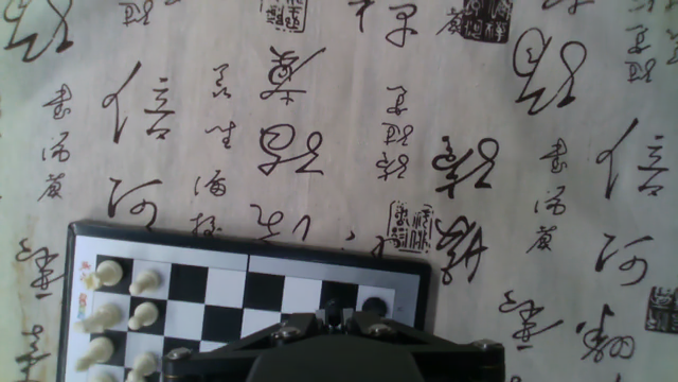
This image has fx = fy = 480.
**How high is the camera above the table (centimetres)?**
29.7

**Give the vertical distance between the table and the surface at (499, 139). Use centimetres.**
0.0

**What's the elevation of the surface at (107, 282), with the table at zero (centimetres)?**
2.1

